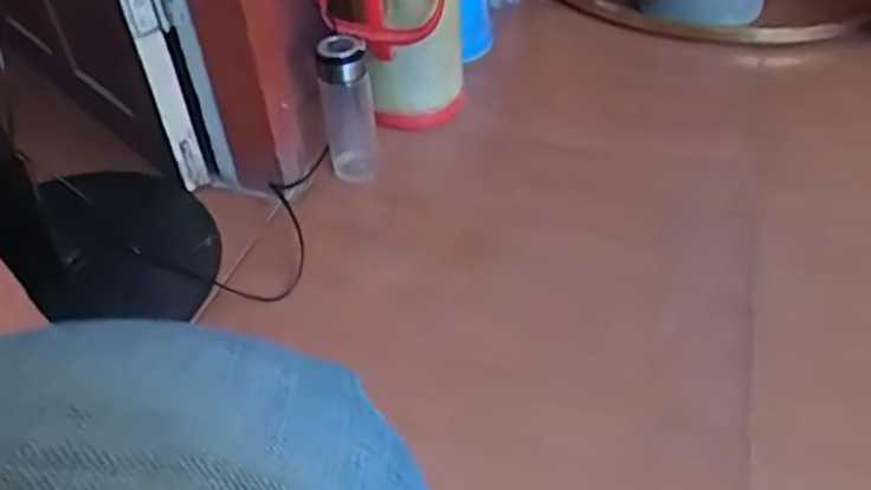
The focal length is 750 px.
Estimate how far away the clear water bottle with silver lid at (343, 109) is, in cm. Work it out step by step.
Edges: (337, 35), (357, 183)
Physical span ≈ 19.9 cm
Span in pixels = √((357 − 337)² + (183 − 35)²) = 149 px
Depth = focal length × physical span / span in pixels = 750 × 19.9 / 149 = 100.2 cm
